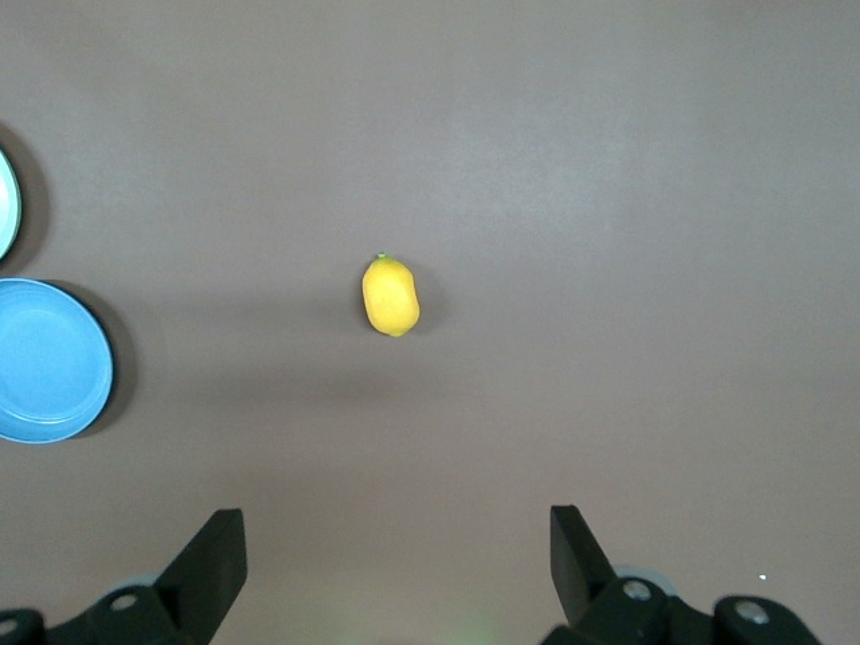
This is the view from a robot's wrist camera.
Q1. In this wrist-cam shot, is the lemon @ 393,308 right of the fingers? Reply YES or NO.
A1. NO

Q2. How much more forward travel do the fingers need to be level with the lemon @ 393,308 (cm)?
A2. About 40 centimeters

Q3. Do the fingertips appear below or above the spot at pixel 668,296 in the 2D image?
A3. Below

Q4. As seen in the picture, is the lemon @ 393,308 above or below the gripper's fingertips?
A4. Above

